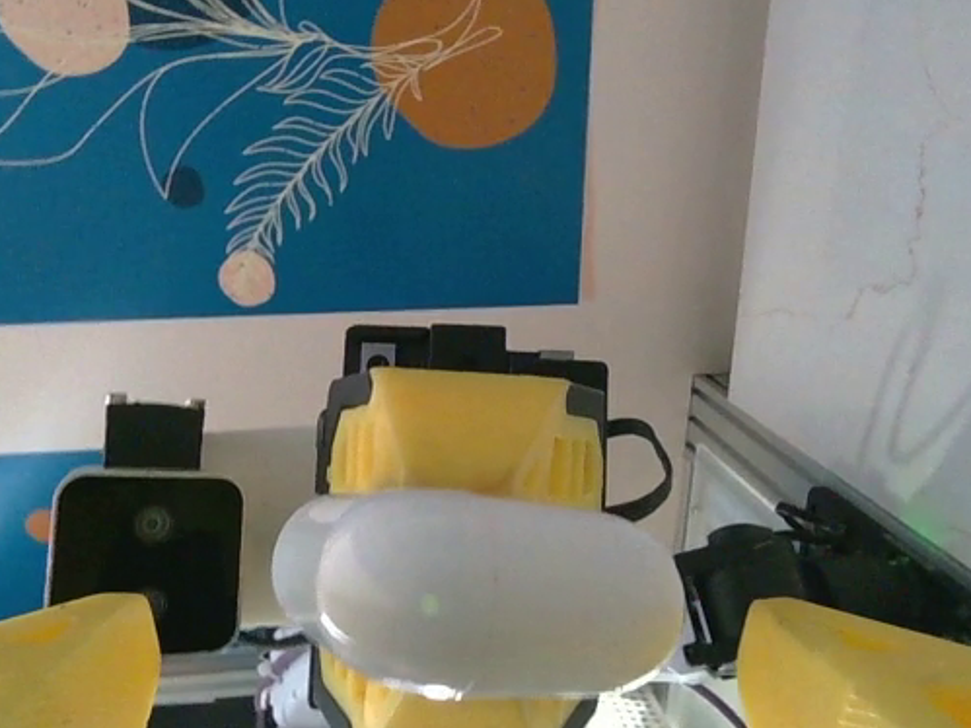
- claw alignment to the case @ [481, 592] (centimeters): right by 0.4 and up by 0.8
